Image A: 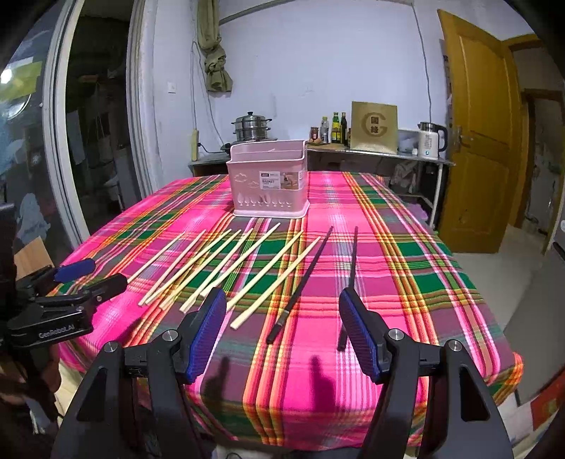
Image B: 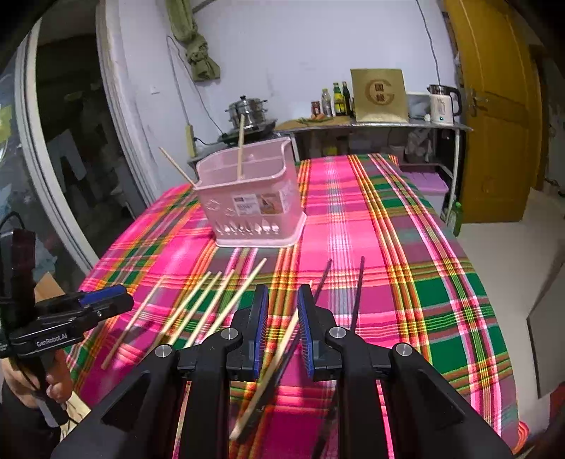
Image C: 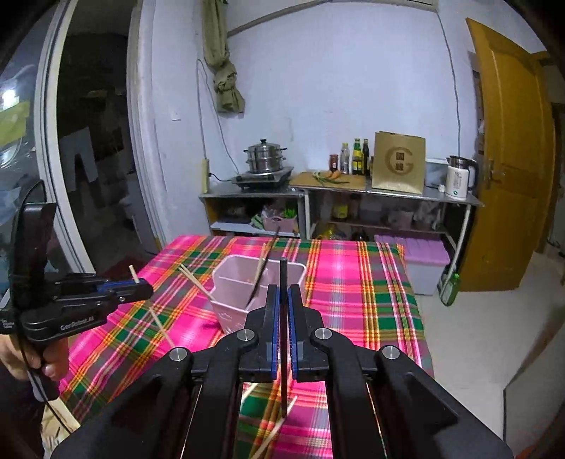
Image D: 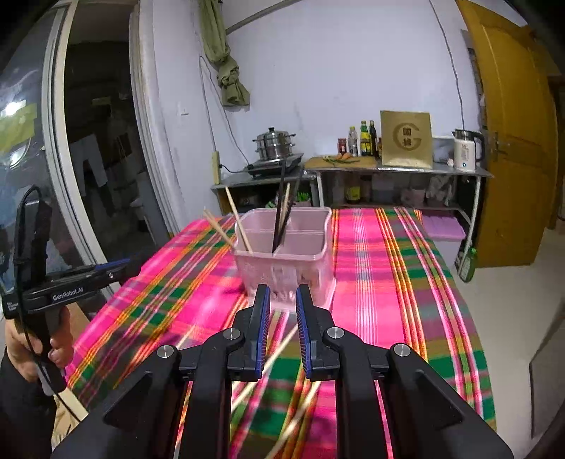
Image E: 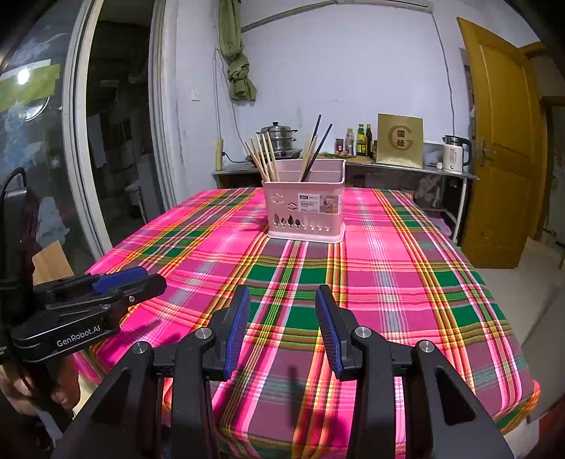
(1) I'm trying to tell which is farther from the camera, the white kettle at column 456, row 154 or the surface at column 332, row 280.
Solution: The white kettle at column 456, row 154
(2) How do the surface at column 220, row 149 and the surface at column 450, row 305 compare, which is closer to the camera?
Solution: The surface at column 450, row 305
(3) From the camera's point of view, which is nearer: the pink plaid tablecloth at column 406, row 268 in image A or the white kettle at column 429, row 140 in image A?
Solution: The pink plaid tablecloth
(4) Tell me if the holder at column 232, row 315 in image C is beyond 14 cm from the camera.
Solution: Yes
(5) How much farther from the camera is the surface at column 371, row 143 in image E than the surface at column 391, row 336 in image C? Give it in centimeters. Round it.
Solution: 112 cm
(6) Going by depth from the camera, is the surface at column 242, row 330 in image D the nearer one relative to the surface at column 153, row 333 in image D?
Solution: Yes
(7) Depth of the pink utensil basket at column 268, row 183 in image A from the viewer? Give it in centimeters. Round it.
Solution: 38 cm
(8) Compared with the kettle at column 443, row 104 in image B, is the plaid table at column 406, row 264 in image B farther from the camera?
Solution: No
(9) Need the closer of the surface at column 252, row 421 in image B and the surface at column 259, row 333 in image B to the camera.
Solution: The surface at column 259, row 333 in image B
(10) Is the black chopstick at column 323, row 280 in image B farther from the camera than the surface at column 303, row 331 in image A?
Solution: Yes
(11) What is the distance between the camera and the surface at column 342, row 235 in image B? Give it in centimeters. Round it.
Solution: 31 cm
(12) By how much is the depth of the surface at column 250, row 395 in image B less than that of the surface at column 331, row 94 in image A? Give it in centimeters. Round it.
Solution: 124 cm
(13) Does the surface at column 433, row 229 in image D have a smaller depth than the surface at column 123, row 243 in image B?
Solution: No
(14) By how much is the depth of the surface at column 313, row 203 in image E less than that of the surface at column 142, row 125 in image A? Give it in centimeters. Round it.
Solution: 65 cm
